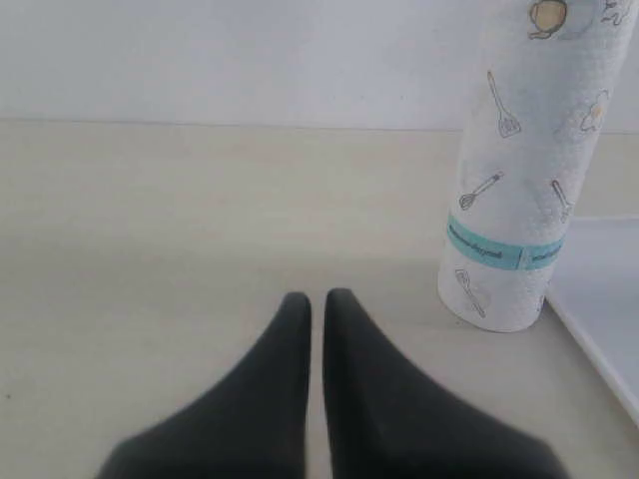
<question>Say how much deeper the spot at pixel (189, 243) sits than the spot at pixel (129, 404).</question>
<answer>13.6 cm.</answer>
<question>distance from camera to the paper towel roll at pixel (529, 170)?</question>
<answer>29.5 cm.</answer>
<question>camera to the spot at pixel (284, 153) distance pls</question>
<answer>59.6 cm.</answer>
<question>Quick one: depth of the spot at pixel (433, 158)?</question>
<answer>60.0 cm.</answer>
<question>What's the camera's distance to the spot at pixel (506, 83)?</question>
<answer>27.9 cm.</answer>
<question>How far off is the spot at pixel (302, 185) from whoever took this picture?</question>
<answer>53.0 cm.</answer>
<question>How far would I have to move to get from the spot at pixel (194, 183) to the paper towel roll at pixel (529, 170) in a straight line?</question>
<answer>34.7 cm.</answer>
